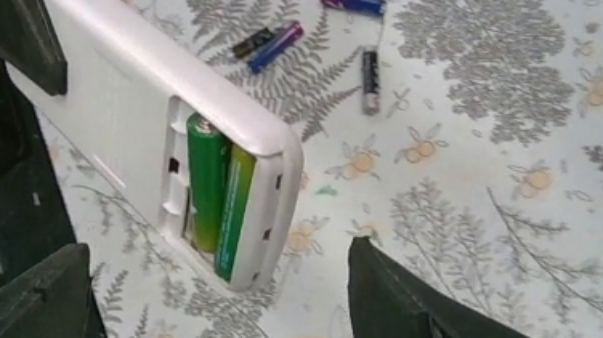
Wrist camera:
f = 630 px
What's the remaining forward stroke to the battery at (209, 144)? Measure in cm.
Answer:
1.9
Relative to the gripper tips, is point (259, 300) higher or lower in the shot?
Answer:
lower
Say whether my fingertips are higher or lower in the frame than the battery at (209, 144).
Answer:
lower
